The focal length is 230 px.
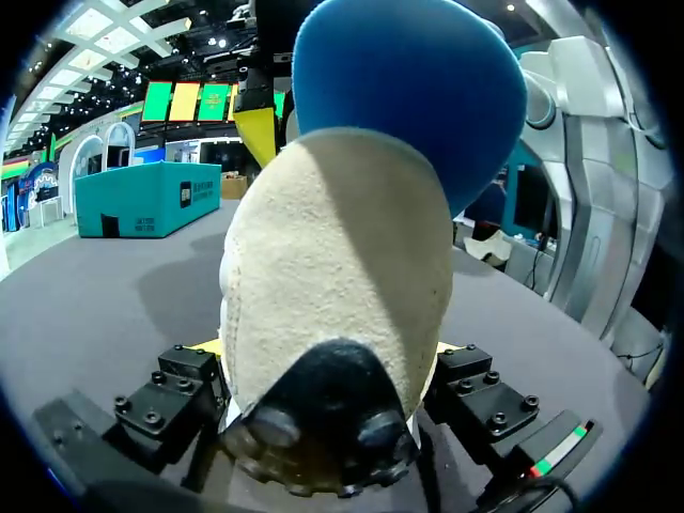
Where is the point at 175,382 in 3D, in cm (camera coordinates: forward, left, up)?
(5.1, 5.2, -4.1)

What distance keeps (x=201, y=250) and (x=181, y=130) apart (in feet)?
18.398

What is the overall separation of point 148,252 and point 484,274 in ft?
1.768

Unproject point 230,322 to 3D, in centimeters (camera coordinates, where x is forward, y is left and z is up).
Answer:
(5.2, 2.7, -1.7)

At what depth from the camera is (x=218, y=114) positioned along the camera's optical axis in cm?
386.7

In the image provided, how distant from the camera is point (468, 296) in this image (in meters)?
0.237

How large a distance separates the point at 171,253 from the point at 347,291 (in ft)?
1.076

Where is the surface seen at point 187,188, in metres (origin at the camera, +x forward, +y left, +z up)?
(0.405, 0.324, 0.148)

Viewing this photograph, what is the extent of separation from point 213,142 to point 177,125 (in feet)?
4.236

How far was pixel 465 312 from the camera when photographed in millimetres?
202

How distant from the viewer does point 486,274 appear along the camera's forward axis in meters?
0.316

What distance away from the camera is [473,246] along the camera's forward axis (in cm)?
196.2

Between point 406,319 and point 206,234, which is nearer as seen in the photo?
point 406,319

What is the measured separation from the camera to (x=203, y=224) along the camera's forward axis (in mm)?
438

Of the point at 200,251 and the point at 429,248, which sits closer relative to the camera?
the point at 429,248

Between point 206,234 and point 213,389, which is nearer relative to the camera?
point 213,389

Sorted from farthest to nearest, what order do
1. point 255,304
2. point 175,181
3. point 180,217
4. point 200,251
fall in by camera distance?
point 180,217 → point 175,181 → point 200,251 → point 255,304

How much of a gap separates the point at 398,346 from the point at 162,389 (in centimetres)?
7.1

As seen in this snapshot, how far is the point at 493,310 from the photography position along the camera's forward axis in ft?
0.676

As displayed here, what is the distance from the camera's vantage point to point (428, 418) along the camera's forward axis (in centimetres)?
9.0

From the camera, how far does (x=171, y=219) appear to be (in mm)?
351

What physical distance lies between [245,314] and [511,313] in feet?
0.907

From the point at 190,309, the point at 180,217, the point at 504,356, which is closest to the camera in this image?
the point at 504,356
